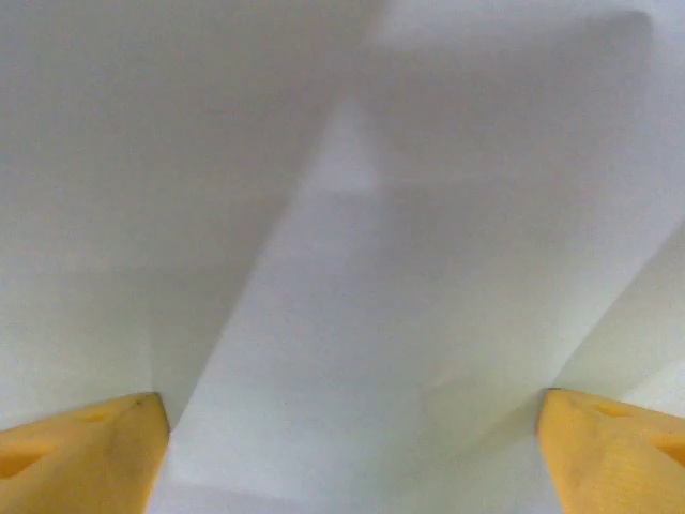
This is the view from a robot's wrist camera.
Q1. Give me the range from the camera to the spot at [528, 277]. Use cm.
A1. 8.2

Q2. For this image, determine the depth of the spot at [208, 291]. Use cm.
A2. 8.4

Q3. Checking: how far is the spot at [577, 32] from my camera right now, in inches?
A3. 2.7

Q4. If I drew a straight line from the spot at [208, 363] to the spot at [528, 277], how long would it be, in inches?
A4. 2.7

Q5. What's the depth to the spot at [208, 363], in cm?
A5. 9.0

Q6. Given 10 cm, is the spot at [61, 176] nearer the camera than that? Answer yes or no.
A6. yes

